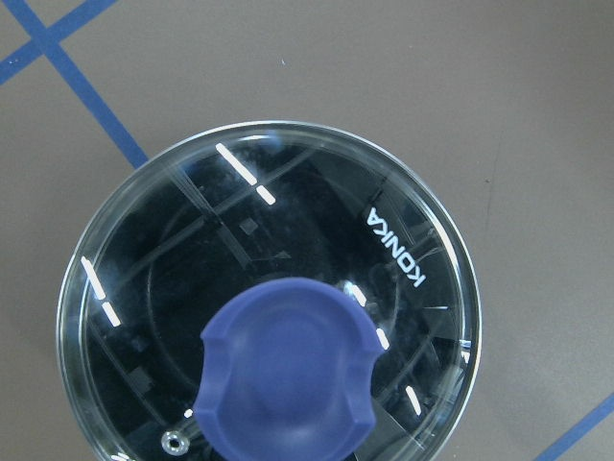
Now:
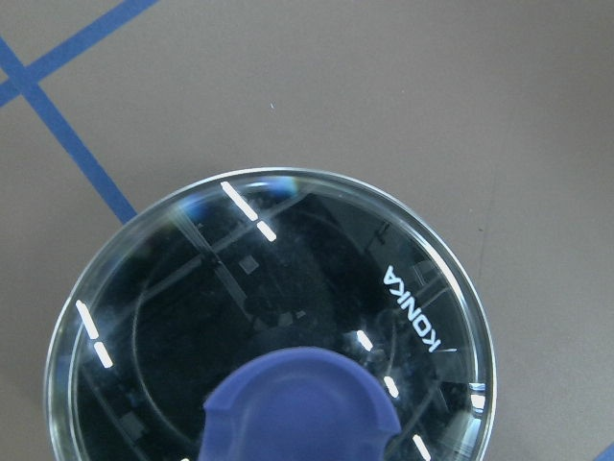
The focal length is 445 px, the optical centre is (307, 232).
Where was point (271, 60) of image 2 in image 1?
[281, 17]
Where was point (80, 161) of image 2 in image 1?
[101, 118]
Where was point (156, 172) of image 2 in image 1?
[173, 128]
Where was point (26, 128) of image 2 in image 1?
[49, 87]
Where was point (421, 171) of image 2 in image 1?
[429, 124]
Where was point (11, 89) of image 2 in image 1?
[33, 50]
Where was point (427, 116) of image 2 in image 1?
[434, 70]
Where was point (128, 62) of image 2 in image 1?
[144, 22]
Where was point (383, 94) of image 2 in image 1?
[391, 49]
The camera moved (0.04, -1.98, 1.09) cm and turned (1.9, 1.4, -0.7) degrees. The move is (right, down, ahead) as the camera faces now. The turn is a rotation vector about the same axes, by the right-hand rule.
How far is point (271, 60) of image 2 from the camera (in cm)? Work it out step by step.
Match in image 1: (281, 17)
Lens distortion: small
With the camera's turn undone = (281, 17) rotated by (-1.9, -1.4, 0.7) degrees = (273, 34)
Disparity in y = 34 − 60 = -26 px
Pixels from centre = 34 − 232 = -198 px
Depth = (focal length × move down − pixels from centre × move ahead) ÷ disparity = (445 × (-1.98) − (-198) × 1.09) ÷ (-26) = (-881.1 − (-215.82)) ÷ (-26) = -665.28 ÷ (-26) = 25.6 cm
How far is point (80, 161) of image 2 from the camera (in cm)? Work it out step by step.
Match in image 1: (101, 118)
Lens distortion: small
With the camera's turn undone = (101, 118) rotated by (-1.9, -1.4, 0.7) degrees = (91, 130)
Disparity in y = 130 − 161 = -31 px
Pixels from centre = 130 − 232 = -102 px
Depth = (focal length × move down − pixels from centre × move ahead) ÷ disparity = (445 × (-1.98) − (-102) × 1.09) ÷ (-31) = (-881.1 − (-111.18)) ÷ (-31) = -769.92 ÷ (-31) = 24.8 cm
